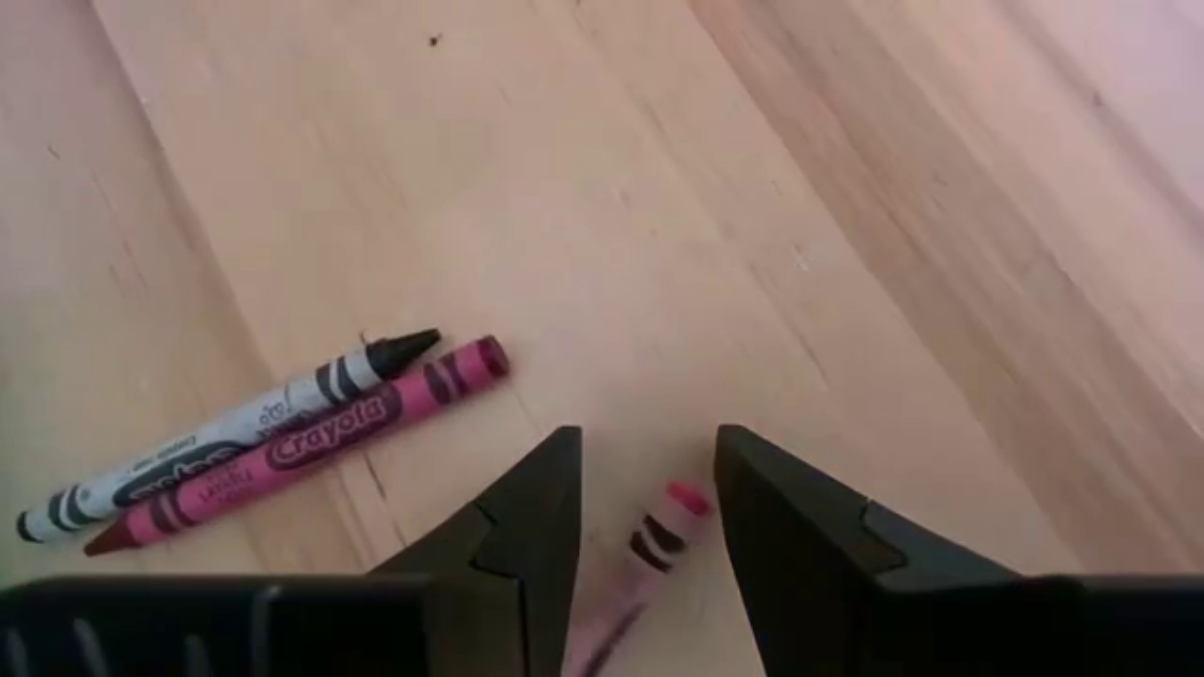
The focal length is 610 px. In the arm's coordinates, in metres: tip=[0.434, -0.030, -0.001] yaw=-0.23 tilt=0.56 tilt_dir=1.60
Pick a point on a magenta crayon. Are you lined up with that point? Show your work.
Magenta crayon: pixel (396, 405)
Where the gripper would land: (656, 446)
Gap right in the picture ≈ -0.048 m
Gap up in the picture ≈ 0.007 m
Picture right, in the arm's axes = (cos(yaw), sin(yaw)) = (cos(-0.23), sin(-0.23)) = (0.974, -0.228)
Picture up, in the arm's axes = (-sin(yaw), cos(yaw)) = (0.228, 0.974)
Move = gap right × picture right + gap up × picture up = -0.048 × (0.974, -0.228) + 0.007 × (0.228, 0.974) = (-0.045, 0.018) m
Goal = tip + move = (0.434, -0.030) + (-0.045, 0.018) = (0.389, -0.012) m
Length of the move = √((-0.045)² + 0.018²) = 0.048 m
Lined up (within 0.02 m)? 0.048 ≥ 0.02, so no
